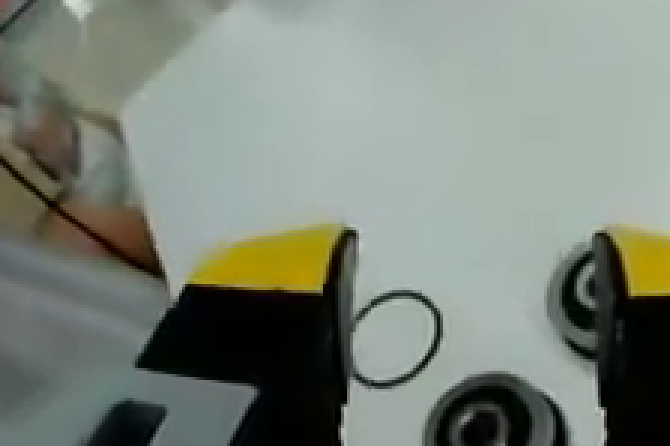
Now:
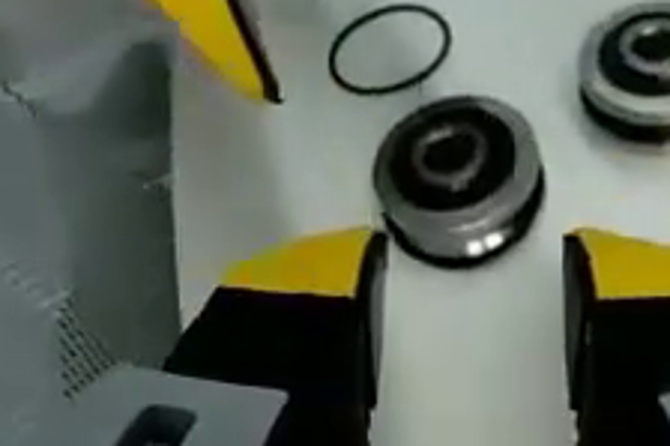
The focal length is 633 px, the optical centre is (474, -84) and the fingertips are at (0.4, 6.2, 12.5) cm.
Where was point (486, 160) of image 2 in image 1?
[509, 428]
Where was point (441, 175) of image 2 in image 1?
out of view
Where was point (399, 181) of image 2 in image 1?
out of view
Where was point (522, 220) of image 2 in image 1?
out of view
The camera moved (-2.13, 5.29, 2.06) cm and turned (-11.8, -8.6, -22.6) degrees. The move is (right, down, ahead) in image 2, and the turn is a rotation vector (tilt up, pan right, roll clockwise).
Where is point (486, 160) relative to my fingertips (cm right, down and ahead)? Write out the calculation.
Same point in image 1: (509, 428)
Lens distortion: too large to triangulate
Estimated depth ≈ 14.2 cm
Right of the camera ≈ 0.3 cm
Down from the camera ≈ 5.8 cm
From the fingertips = (right, down, depth) - fingertips = (0.3, 5.8, 14.2) - (0.4, 6.2, 12.5) = (-0.1, -0.4, 1.7) cm
If I closed now, would that point be between the fingertips? no
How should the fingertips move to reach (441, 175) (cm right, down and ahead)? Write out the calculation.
Same point in image 1: out of view, so can't triangulate
Estimated depth ≈ 14.1 cm
Right of the camera ≈ -0.8 cm
Down from the camera ≈ 6.1 cm
From the fingertips = (right, down, depth) - fingertips = (-0.8, 6.1, 14.1) - (0.4, 6.2, 12.5) = (-1.2, -0.1, 1.6) cm
If I closed now, would that point be between the fingertips? no
